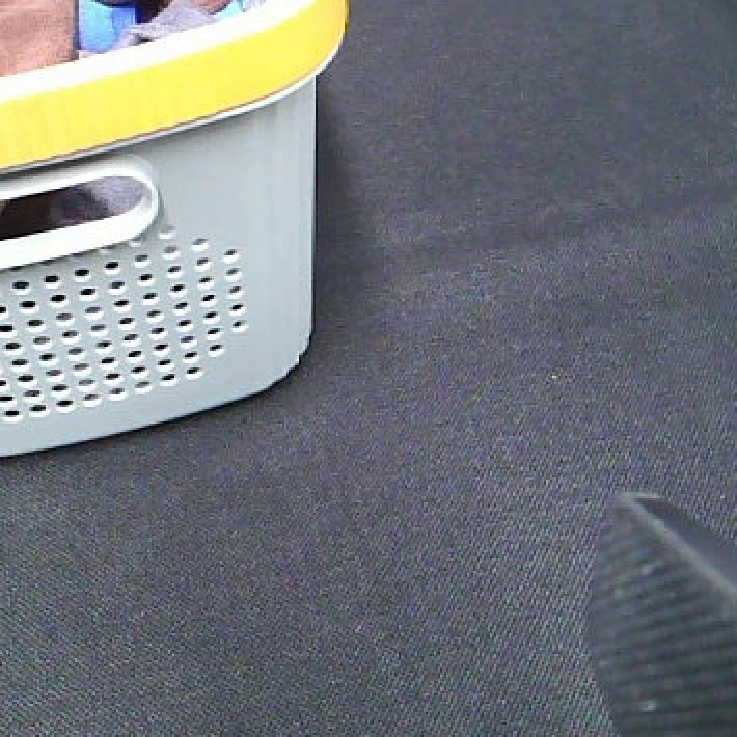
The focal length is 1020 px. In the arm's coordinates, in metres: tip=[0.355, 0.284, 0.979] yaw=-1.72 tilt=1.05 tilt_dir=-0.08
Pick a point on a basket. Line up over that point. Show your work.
Basket: pixel (19, 318)
Spot straight below the gripper: below the picture
Error right in the picture ≈ -0.098 m
Error up in the picture ≈ 0.168 m
Picture right, in the arm's axes = (cos(yaw), sin(yaw)) = (cos(-1.72), sin(-1.72)) = (-0.149, -0.989)
Picture up, in the arm's axes = (-sin(yaw), cos(yaw)) = (0.989, -0.149)
Move = error right × picture right + error up × picture up = -0.098 × (-0.149, -0.989) + 0.168 × (0.989, -0.149) = (0.181, 0.072) m
New position = tip + move = (0.355, 0.284) + (0.181, 0.072) = (0.536, 0.356) m
Distance to move = √(0.181² + 0.072²) = 0.195 m
Already lined up (within 0.02 m)? 0.195 ≥ 0.02, so no
